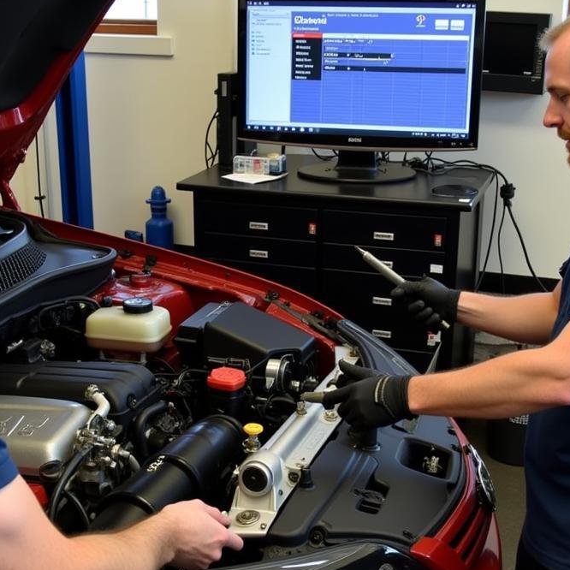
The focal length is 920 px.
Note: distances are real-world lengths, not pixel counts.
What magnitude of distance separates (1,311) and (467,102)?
7.12 feet

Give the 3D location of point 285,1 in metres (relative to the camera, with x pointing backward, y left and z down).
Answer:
(-3.59, 0.00, -1.09)

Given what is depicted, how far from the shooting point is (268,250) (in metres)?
3.56

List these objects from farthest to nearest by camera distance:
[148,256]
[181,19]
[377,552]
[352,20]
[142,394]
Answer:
[181,19] → [352,20] → [148,256] → [142,394] → [377,552]

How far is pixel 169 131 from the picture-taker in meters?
4.72

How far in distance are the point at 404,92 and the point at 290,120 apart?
462 mm

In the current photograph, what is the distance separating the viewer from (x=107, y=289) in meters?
2.31

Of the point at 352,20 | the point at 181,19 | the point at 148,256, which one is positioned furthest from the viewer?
the point at 181,19

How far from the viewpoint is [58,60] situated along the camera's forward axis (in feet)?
7.60

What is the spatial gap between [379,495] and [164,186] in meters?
3.44

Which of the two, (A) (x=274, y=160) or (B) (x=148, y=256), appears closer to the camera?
(B) (x=148, y=256)

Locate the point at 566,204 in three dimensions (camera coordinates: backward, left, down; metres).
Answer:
(-4.06, -1.22, -0.35)

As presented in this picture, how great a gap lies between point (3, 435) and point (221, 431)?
15.1 inches

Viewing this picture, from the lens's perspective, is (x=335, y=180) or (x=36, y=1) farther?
(x=335, y=180)

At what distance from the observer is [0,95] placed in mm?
2238

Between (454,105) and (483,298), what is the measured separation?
1.52 meters

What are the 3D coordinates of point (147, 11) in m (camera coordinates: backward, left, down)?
(-4.91, 0.73, -1.44)

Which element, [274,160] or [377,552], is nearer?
[377,552]

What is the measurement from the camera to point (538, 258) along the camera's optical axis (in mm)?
4151

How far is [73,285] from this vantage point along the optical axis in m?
2.14

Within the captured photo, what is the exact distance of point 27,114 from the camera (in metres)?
2.34

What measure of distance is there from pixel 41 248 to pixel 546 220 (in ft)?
8.44

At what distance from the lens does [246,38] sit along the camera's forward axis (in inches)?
143
